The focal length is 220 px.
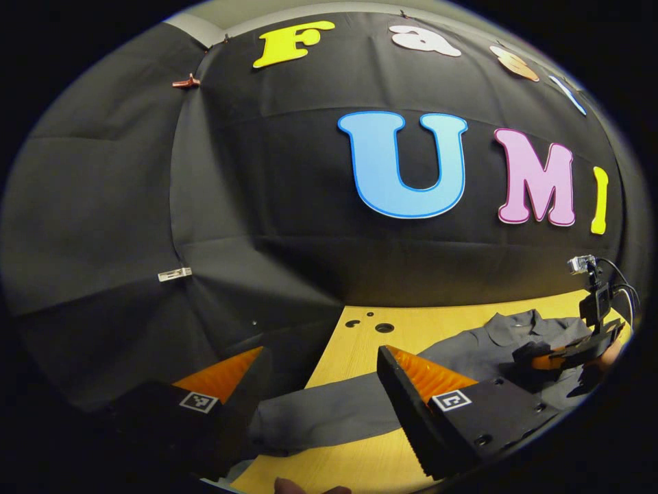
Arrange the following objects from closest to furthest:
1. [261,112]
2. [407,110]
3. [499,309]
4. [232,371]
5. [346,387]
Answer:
1. [232,371]
2. [346,387]
3. [407,110]
4. [261,112]
5. [499,309]

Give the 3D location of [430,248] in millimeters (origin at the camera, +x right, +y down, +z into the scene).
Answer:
(269, 2, 541)

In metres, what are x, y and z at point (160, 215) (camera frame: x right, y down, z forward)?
(-0.414, -0.093, 0.418)

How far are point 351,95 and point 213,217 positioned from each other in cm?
51.7

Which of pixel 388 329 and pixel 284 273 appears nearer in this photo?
pixel 388 329

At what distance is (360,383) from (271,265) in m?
0.435

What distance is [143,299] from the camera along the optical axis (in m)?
0.354

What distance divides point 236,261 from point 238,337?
0.261 metres

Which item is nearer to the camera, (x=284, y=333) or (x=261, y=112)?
(x=261, y=112)

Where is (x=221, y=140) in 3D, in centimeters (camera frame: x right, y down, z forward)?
(-30.4, -34.8, 50.6)

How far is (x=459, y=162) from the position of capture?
437 millimetres

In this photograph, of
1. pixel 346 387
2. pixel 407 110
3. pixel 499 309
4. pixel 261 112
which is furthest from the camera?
pixel 499 309

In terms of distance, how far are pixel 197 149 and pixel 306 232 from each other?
1.384 ft

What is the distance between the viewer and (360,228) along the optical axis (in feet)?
1.820

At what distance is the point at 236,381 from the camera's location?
3.35 inches

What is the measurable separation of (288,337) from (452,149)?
0.772m

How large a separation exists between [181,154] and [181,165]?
1.49 inches

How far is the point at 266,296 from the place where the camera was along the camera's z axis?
612 mm

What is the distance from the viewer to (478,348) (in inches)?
14.90

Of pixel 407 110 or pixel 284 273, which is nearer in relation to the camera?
pixel 407 110

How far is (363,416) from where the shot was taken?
0.255 meters

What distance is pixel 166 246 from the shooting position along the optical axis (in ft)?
1.434

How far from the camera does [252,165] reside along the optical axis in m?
0.526
